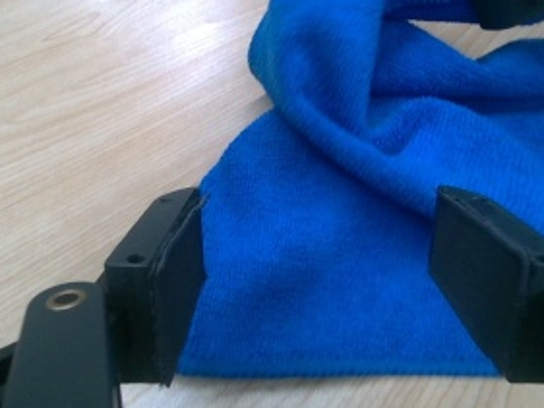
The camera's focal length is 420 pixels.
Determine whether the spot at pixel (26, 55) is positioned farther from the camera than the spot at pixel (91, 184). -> yep
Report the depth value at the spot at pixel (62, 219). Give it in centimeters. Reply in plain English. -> The depth is 16.7 cm.
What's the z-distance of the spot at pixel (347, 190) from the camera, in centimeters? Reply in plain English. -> I'd say 15.9 cm.
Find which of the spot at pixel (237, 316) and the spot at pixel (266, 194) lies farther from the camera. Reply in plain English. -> the spot at pixel (266, 194)
